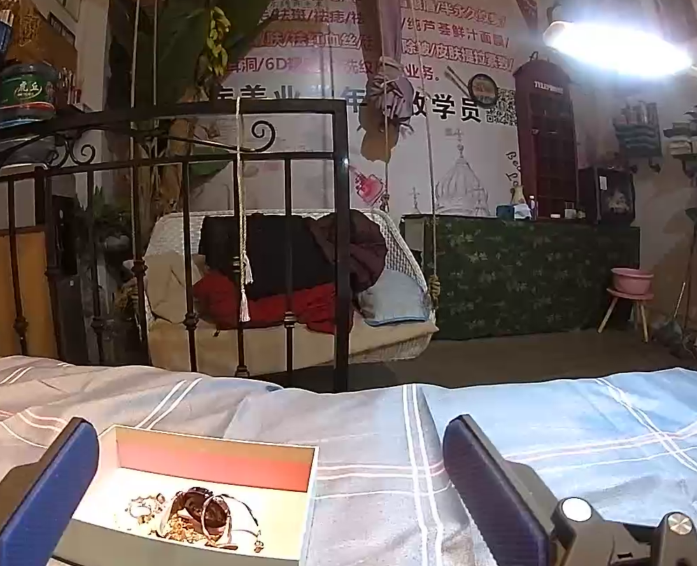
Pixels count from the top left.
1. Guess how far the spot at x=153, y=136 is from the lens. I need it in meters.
2.002 m
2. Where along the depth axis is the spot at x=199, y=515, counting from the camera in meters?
0.281 m
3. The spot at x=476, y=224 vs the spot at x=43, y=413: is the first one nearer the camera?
No
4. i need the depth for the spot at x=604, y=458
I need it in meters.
0.361 m
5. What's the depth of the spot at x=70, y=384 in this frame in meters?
0.501 m
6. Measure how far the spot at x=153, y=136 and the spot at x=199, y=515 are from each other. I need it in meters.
2.161 m
